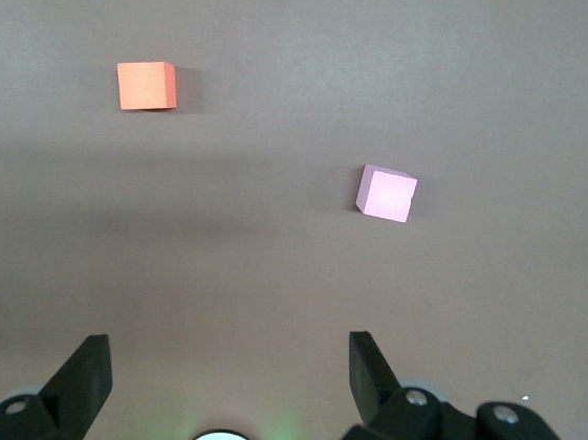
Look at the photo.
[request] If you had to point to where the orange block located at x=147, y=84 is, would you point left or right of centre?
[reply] Left.
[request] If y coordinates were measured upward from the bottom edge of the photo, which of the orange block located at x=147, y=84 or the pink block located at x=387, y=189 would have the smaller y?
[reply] The pink block.
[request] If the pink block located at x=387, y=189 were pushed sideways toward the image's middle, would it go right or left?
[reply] Left.
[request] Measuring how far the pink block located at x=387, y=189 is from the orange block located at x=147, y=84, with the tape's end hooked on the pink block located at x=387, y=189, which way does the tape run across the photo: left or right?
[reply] Left.
